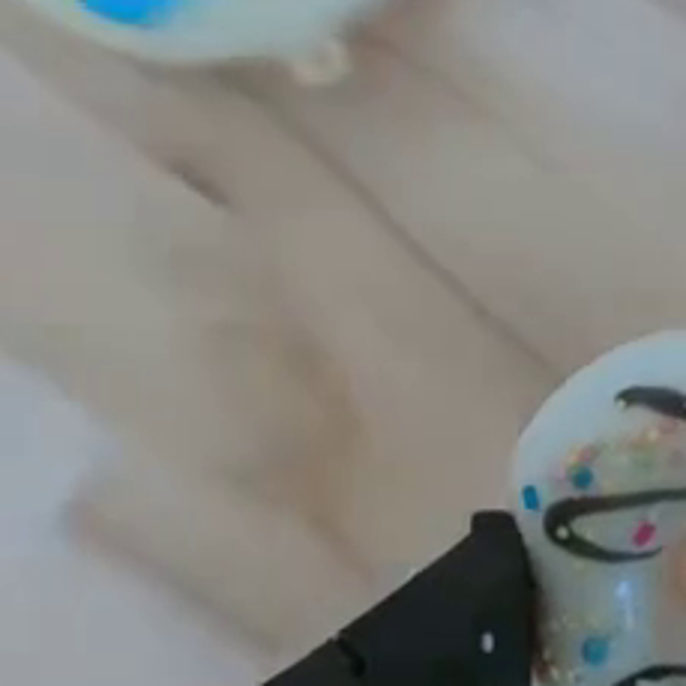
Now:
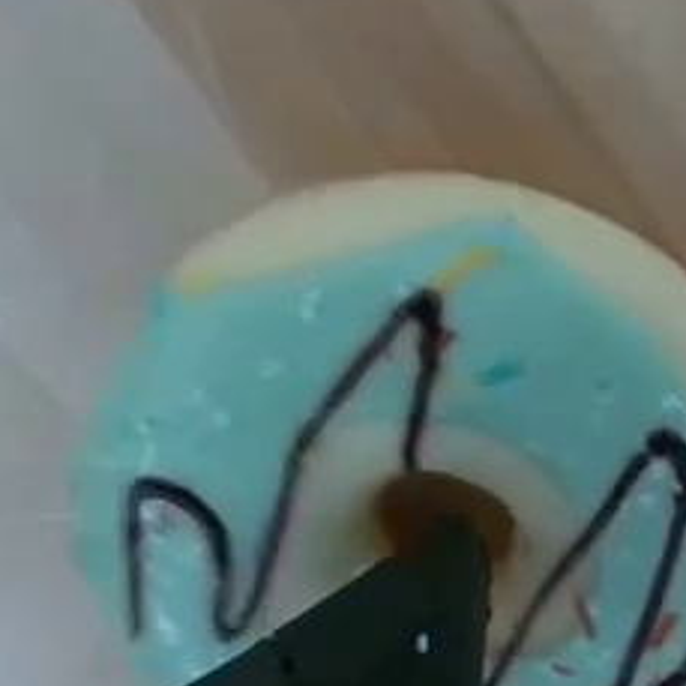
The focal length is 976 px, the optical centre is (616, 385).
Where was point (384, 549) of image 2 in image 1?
on the gripper
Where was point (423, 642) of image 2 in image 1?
on the gripper
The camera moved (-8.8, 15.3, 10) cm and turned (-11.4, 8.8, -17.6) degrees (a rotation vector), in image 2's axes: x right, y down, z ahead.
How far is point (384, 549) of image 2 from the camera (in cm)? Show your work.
Match in image 1: it moves with the camera, so can't triangulate
Depth ≈ 10.4 cm
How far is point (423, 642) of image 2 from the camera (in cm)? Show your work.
Match in image 1: it moves with the camera, so can't triangulate
Depth ≈ 8.1 cm
